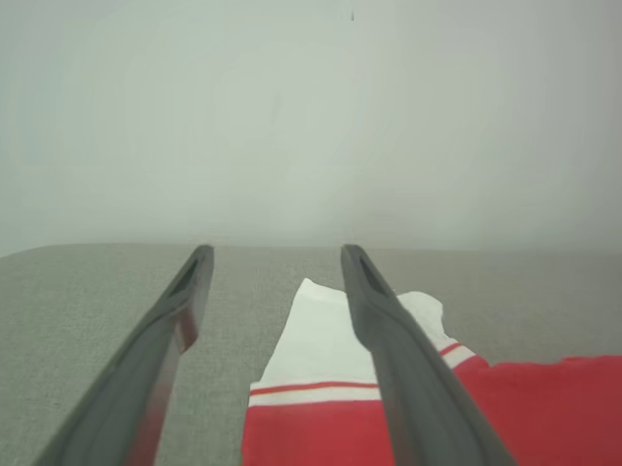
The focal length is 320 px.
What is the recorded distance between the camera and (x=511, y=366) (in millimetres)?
248

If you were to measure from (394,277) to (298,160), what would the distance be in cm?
22.8

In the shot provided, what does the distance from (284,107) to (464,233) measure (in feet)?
1.261

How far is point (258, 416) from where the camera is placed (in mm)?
186

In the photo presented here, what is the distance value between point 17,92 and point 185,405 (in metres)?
0.472

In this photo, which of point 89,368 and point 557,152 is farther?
point 557,152

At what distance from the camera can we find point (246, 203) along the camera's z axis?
49.5cm

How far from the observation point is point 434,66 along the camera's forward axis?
44.8 cm

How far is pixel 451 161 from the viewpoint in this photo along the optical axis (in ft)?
1.695

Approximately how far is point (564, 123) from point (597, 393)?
439mm

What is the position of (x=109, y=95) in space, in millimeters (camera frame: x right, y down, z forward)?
(-270, -187, 393)

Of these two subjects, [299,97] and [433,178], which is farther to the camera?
[433,178]

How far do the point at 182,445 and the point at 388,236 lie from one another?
46.5 cm

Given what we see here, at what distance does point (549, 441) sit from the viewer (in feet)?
0.660

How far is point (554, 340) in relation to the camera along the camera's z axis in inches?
11.45

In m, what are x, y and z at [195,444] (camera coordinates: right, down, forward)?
(-0.066, 0.125, 0.168)

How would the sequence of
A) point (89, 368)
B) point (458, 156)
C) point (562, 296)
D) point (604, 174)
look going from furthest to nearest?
point (604, 174) > point (458, 156) > point (562, 296) > point (89, 368)

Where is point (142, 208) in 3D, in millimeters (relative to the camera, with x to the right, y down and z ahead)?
(-265, -39, 469)

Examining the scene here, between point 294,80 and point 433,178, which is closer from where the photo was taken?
point 294,80

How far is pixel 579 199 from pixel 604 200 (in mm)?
55

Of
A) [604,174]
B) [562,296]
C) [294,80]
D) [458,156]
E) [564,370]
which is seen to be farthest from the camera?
[604,174]

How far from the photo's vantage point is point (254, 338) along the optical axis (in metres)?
0.243

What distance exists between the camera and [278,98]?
0.433 m
